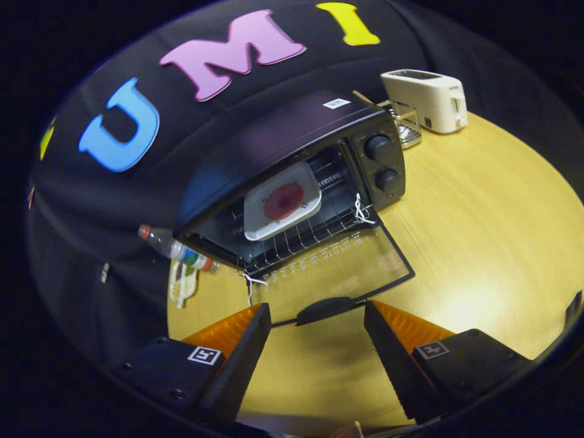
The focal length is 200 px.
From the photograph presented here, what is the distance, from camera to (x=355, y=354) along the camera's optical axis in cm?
20.9

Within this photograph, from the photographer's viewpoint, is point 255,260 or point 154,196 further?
point 154,196

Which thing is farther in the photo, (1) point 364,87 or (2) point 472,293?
(1) point 364,87

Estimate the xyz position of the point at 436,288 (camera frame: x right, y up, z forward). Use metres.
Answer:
(0.201, -0.115, 0.205)

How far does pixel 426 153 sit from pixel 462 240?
0.730ft

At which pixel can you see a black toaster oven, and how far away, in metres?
(287,139), 0.208 metres

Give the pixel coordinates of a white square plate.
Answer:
(281, 209)

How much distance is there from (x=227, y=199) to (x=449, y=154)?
1.379ft

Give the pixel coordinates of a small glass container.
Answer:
(406, 125)

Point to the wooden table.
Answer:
[488,231]

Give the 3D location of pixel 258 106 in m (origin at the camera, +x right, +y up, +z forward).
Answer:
(-0.114, 0.386, 0.489)

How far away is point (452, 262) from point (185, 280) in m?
0.568

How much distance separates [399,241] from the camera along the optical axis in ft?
0.866

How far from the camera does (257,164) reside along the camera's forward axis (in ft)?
0.676

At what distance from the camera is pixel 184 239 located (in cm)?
24.0

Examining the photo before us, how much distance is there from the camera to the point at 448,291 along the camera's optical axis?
0.632ft

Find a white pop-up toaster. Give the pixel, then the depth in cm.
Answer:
[427, 98], 25.4 cm

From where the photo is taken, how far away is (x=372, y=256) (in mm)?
273

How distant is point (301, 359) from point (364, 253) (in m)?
0.229

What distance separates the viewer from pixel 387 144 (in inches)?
7.16

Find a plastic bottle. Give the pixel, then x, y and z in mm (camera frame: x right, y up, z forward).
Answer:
(174, 248), at (-240, -66, 339)

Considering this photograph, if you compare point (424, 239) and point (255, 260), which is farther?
point (255, 260)

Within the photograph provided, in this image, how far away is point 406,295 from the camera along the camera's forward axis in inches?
8.73
